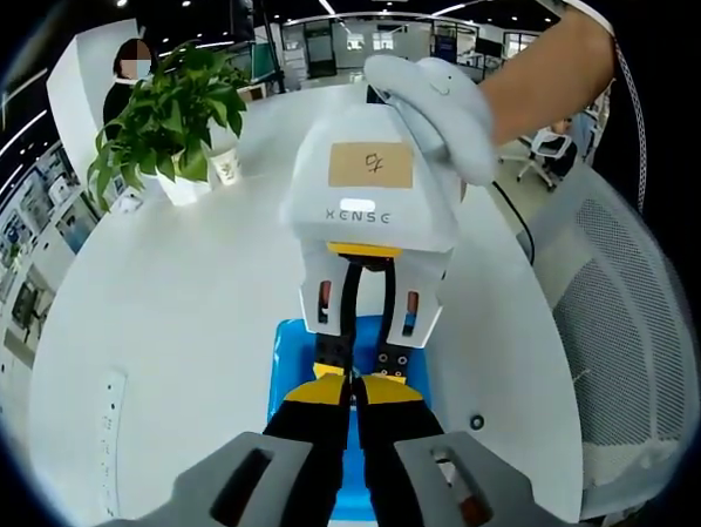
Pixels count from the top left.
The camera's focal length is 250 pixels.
### Given the spot at pixel (333,89) and the spot at pixel (239,356), return the one closer to the camera.
The spot at pixel (239,356), it seems.

### Given the spot at pixel (171,189) and the spot at pixel (303,348), return the one closer to the camera.
The spot at pixel (303,348), it seems.

### Given the spot at pixel (318,254) and the spot at pixel (484,113), return the one closer to the camera.
The spot at pixel (484,113), it seems.

### Report the point-to-point distance between the spot at pixel (318,254) and the spot at pixel (484,113).
That's roughly 11.4 cm.

